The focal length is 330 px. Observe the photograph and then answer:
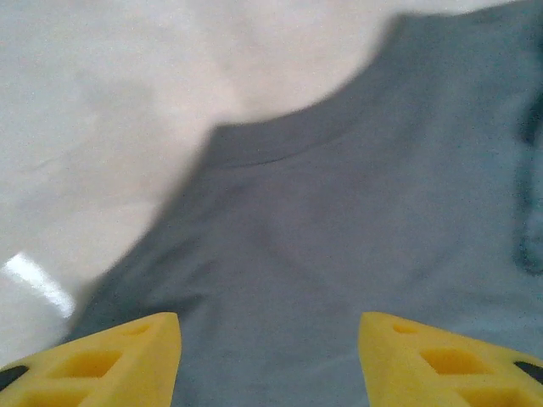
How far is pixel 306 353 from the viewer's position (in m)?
0.267

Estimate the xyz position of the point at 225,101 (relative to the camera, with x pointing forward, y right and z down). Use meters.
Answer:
(0.192, -0.024, -0.060)

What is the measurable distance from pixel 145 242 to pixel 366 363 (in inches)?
5.80

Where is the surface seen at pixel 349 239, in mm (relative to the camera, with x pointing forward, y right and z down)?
(253, 63, 27)

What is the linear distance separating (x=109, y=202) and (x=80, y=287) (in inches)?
2.08

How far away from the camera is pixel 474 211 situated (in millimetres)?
300

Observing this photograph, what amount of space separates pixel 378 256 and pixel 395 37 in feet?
0.530

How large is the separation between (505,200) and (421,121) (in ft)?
0.456

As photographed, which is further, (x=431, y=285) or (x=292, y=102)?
(x=431, y=285)

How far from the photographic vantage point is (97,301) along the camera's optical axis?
0.195 m

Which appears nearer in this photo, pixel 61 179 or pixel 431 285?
pixel 61 179

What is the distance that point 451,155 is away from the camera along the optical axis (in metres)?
0.271

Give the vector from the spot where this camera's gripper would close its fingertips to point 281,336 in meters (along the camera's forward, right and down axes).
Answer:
(0.160, 0.010, 0.065)

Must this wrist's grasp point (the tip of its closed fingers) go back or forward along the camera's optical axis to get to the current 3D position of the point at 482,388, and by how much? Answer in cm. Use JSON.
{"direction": "back", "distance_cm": 3.4}

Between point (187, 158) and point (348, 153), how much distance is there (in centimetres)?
11.0

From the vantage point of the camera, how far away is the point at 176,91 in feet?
0.594

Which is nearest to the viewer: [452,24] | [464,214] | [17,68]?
[17,68]

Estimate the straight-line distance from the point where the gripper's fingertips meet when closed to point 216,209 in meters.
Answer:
0.123

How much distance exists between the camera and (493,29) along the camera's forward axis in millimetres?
252

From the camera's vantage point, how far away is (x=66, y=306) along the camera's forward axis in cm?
18.9

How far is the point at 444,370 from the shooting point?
7.3 cm

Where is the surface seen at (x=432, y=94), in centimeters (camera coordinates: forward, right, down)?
(24.7, 12.4, -8.2)

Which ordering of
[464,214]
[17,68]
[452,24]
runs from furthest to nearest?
[464,214]
[452,24]
[17,68]

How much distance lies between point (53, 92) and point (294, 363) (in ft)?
0.804

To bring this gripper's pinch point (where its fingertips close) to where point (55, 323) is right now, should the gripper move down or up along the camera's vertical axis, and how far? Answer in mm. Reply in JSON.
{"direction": "down", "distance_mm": 33}

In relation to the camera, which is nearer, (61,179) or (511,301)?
(61,179)

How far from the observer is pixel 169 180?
0.192m
